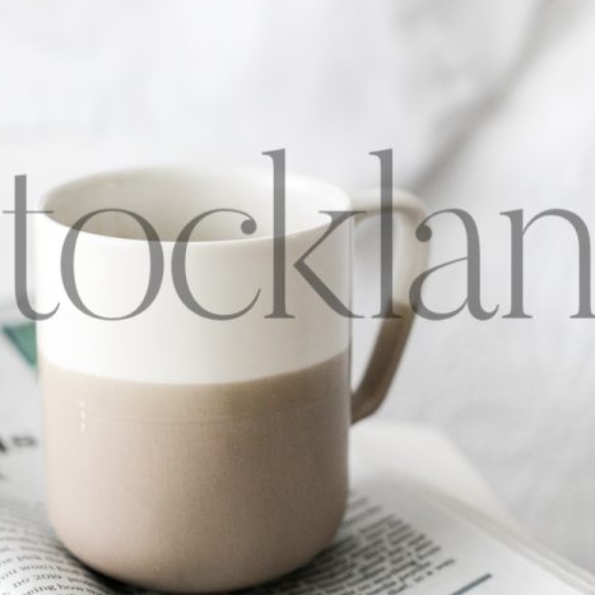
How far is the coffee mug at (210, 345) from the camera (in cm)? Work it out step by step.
Opposite edges: (232, 171), (232, 591)
Physical size ≈ 13.4 cm
Size in the image = 591 - 171 = 420 px
Focal length ≈ 1220 px
Depth = focal length × physical size / size in the image = 1220 × 13.4 / 420 = 38.9 cm
